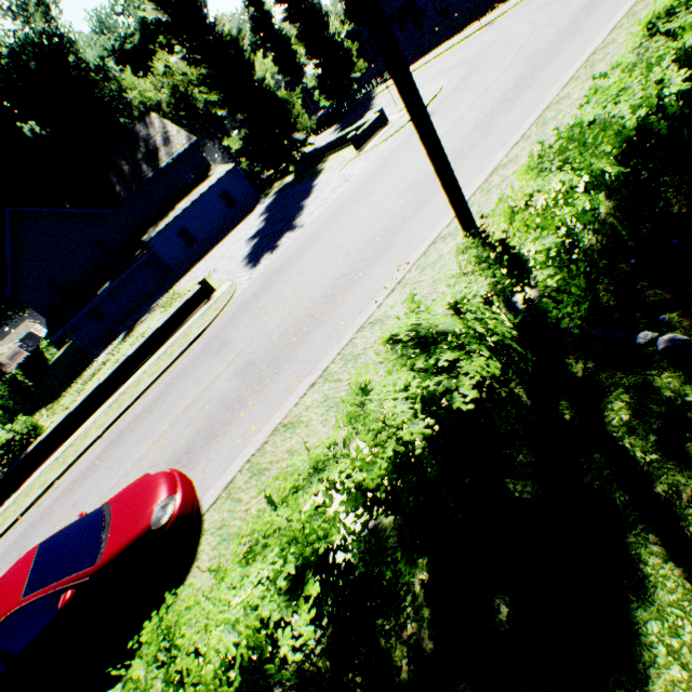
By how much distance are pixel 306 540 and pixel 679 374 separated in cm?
389

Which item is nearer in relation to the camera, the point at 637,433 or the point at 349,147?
the point at 637,433

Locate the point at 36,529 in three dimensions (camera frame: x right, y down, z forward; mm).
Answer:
(-9415, 5570, 10516)

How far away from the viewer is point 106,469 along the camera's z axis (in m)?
10.4

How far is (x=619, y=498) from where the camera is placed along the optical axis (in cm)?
307

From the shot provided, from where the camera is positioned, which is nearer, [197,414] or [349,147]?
[197,414]

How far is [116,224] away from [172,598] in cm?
3603

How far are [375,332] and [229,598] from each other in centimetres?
500

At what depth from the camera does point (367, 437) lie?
3.06 metres

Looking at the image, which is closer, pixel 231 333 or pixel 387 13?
pixel 231 333

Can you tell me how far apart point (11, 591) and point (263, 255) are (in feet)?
46.5

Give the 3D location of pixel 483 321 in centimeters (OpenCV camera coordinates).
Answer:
(126, -22, 316)

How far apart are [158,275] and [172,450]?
97.2 ft

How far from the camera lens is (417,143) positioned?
47.3 ft

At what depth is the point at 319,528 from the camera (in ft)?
8.61

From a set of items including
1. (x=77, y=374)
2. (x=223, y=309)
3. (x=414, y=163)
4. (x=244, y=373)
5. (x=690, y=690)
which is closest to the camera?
(x=690, y=690)

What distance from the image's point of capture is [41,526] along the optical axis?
10.4 metres

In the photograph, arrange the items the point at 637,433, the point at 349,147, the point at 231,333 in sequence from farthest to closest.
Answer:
the point at 349,147 → the point at 231,333 → the point at 637,433

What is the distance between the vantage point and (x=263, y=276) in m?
14.5

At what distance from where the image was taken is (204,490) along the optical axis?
6.86 m

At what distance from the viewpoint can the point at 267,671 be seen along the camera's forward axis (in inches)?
89.8

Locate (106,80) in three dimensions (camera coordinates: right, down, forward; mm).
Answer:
(-25070, -27787, 36219)

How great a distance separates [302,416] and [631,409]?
15.7 feet
